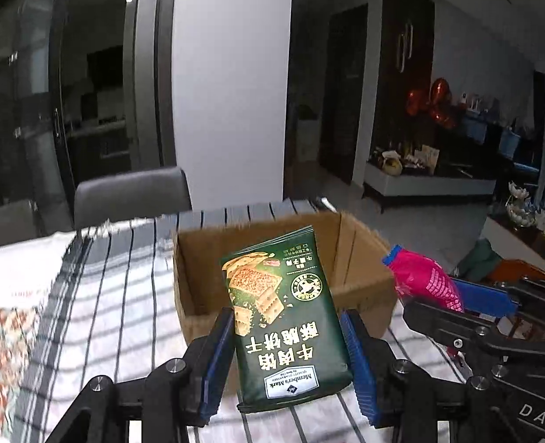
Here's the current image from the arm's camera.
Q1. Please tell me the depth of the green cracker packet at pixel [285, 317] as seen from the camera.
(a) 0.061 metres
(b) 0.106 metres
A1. (b) 0.106 metres

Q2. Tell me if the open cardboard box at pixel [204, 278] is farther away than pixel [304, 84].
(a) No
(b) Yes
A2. (a) No

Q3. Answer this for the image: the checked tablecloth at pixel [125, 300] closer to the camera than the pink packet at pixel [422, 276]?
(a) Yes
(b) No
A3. (b) No

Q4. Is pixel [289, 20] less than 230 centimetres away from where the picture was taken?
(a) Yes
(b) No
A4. (a) Yes

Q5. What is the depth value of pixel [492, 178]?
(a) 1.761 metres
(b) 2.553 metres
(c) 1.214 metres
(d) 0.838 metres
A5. (b) 2.553 metres

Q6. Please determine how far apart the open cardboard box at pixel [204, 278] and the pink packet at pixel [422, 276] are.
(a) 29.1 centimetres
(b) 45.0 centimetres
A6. (a) 29.1 centimetres

